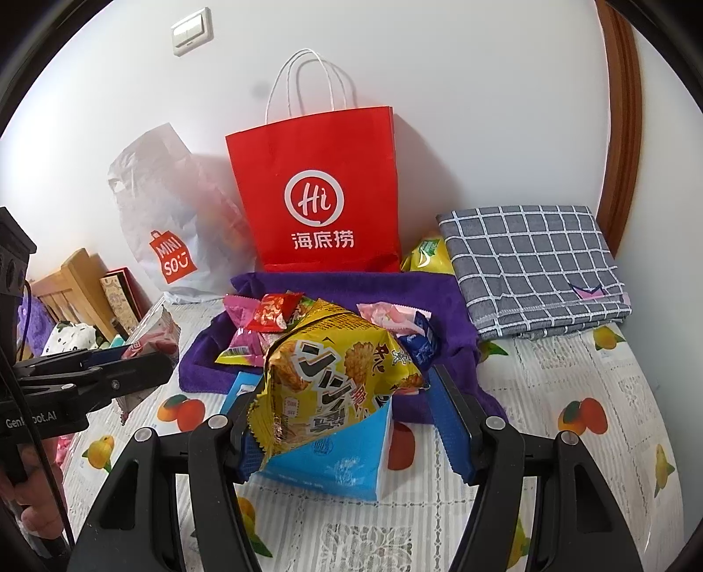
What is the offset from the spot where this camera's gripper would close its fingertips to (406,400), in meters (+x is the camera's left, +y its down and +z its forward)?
(-0.046, 0.059, 0.112)

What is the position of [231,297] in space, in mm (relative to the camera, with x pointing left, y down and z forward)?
(175, -3, 351)

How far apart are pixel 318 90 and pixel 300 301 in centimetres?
33.6

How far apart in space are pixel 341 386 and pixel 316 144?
30.8cm

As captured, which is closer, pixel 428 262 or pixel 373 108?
pixel 373 108

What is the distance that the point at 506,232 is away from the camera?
0.394 meters

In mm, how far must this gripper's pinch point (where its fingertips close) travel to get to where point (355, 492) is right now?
125

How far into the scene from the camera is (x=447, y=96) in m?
0.325

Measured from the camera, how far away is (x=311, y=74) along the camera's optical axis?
0.316m

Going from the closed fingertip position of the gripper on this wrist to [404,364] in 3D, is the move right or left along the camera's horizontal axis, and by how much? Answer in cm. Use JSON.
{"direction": "right", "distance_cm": 2.0}

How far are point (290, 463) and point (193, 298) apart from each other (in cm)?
40.5

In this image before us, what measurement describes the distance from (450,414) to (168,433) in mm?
340

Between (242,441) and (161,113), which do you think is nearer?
(242,441)

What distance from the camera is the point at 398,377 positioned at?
0.114 m

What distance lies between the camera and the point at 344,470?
0.172m

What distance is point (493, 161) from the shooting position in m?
0.383

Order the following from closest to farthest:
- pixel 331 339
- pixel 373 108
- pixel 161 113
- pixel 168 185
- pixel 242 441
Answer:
pixel 242 441, pixel 331 339, pixel 373 108, pixel 168 185, pixel 161 113

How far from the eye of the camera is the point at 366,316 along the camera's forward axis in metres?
0.319

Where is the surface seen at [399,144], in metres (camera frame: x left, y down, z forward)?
(-0.069, -0.254, 0.390)

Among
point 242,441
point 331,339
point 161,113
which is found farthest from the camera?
point 161,113

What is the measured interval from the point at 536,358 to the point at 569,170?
1.231ft

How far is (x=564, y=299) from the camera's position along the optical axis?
31.6 centimetres

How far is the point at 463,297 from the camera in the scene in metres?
0.348

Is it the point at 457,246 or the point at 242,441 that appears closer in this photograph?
the point at 242,441

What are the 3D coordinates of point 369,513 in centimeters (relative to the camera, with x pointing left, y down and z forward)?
(-1.1, 18.9, 18.5)

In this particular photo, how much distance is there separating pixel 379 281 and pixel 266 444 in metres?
0.337

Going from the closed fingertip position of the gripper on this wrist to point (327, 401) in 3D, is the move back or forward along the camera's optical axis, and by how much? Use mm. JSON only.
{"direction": "back", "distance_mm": 26}
